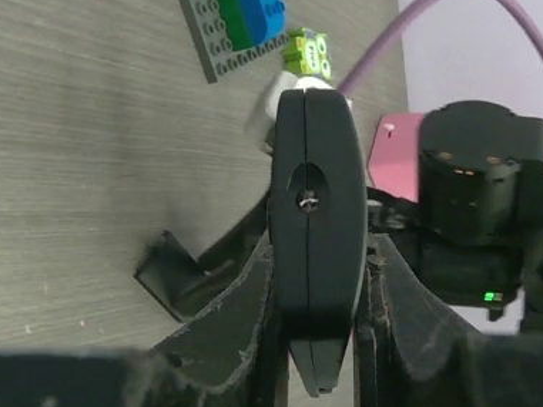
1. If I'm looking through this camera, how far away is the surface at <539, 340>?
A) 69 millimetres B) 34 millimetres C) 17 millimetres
B)
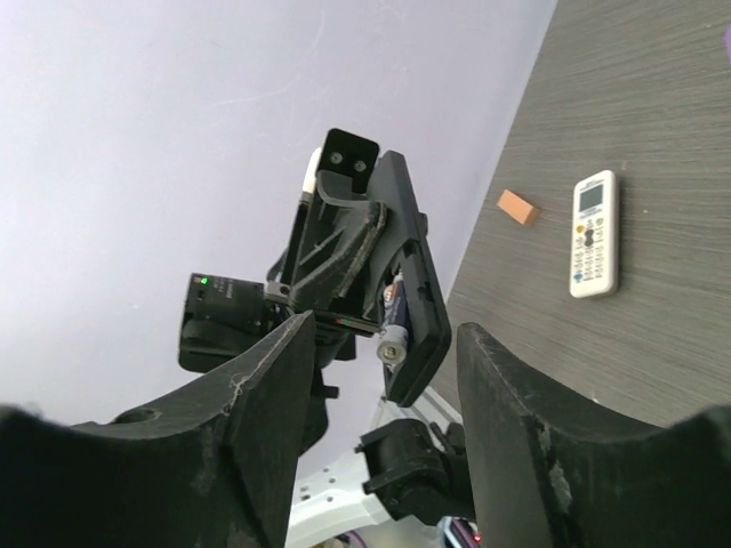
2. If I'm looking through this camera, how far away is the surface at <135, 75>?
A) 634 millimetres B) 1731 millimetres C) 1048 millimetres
A)
